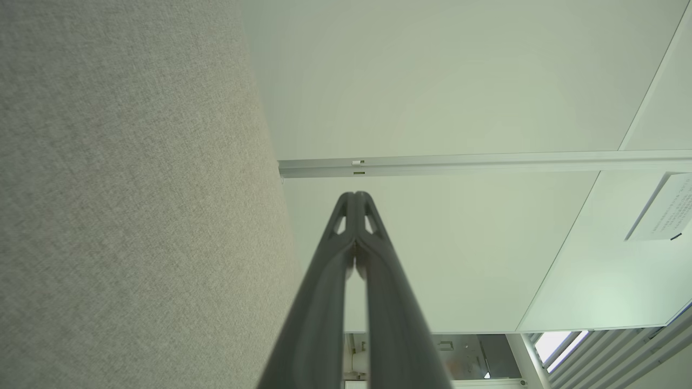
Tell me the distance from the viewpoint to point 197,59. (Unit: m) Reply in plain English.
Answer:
Point 197,59 sits 0.216m from the camera.
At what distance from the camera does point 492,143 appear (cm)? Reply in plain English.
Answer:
Point 492,143 lies at roughly 66.7cm from the camera.
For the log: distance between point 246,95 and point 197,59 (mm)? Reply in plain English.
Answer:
distance from point 246,95 to point 197,59 is roughly 92mm
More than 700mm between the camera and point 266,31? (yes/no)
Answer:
No
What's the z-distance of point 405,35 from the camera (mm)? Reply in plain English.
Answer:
The camera is separated from point 405,35 by 550mm.
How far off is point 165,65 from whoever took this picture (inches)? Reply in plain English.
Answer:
The camera sees point 165,65 at a depth of 7.1in.
